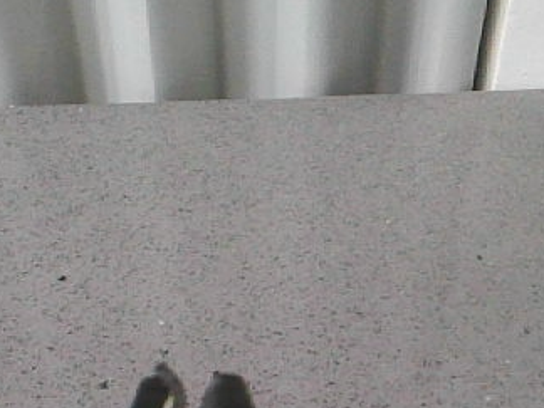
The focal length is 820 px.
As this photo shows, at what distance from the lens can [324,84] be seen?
0.679m

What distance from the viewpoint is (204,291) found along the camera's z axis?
484mm

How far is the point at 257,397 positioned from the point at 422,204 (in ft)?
0.629

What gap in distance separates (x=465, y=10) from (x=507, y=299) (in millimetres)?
254

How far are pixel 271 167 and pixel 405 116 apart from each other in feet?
0.391

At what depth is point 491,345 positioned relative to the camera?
453 mm

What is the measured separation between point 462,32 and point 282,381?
0.341 m

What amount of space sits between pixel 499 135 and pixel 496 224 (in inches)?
4.09

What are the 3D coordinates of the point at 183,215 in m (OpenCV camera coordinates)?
(-0.058, 0.008, 0.542)

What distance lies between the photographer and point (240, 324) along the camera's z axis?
463 millimetres

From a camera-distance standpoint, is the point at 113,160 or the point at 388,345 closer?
the point at 388,345

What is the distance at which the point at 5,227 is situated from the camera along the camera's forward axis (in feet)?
1.748

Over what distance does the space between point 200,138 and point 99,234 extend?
5.02 inches

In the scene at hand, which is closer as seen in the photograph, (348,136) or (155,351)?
(155,351)

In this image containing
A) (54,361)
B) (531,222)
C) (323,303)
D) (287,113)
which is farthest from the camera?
(287,113)

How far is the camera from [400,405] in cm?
42.0

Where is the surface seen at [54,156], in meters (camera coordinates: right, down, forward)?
(-0.161, -0.035, 0.598)

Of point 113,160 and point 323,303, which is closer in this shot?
point 323,303

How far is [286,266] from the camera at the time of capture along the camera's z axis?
50.3cm

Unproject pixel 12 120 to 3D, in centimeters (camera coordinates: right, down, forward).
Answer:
(-20.7, -6.7, 64.2)

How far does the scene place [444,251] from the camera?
0.514 m

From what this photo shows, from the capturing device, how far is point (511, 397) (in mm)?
425

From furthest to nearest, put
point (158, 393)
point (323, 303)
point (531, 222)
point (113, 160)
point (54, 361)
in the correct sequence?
point (113, 160), point (531, 222), point (323, 303), point (54, 361), point (158, 393)
